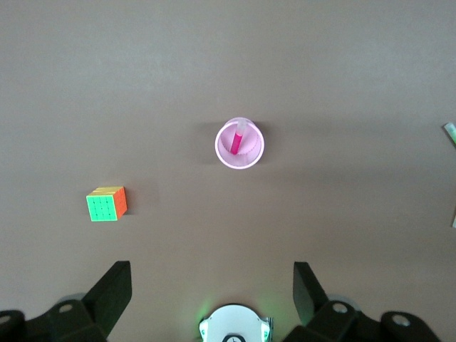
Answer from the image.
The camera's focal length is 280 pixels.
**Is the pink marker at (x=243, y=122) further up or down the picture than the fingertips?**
Up.

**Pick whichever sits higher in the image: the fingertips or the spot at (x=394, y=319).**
The fingertips.

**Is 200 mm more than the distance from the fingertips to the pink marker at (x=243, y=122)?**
No.

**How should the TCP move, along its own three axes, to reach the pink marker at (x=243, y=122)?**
33 mm to the right, 124 mm up, 339 mm forward.

